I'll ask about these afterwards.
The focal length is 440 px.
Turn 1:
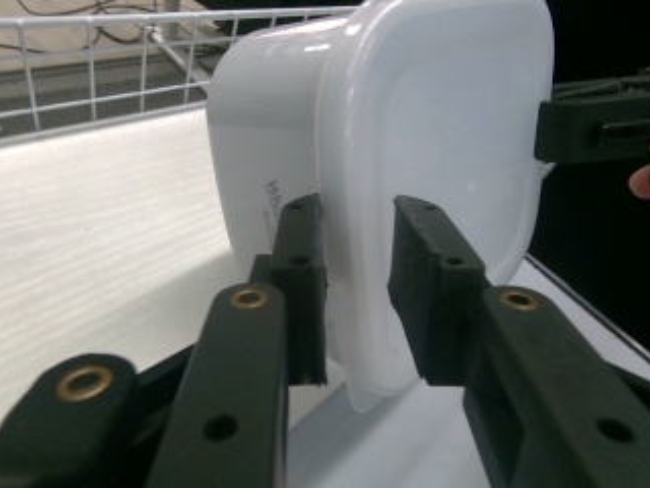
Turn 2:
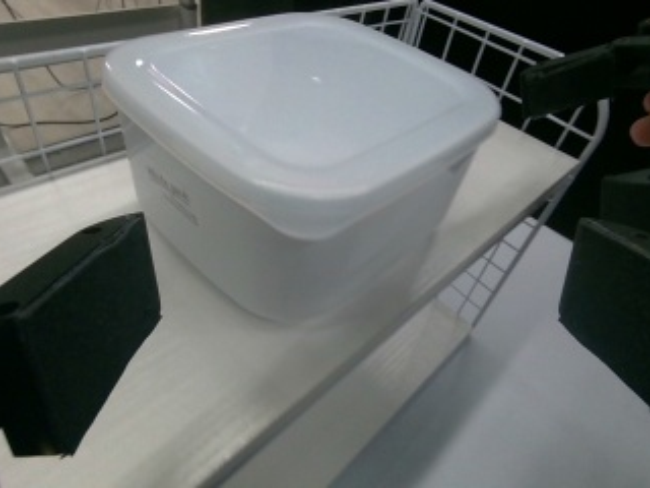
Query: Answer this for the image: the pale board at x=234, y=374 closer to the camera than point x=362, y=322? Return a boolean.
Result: true
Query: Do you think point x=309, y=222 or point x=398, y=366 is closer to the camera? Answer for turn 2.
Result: point x=309, y=222
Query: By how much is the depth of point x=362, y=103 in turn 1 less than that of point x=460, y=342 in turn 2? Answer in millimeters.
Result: 283 millimeters
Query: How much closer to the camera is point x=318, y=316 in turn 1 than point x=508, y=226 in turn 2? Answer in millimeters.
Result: 143 millimeters
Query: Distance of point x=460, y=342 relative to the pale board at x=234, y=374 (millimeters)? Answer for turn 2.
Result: 298 millimeters
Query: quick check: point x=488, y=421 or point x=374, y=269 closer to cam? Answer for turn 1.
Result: point x=488, y=421
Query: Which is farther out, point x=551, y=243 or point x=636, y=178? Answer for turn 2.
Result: point x=551, y=243
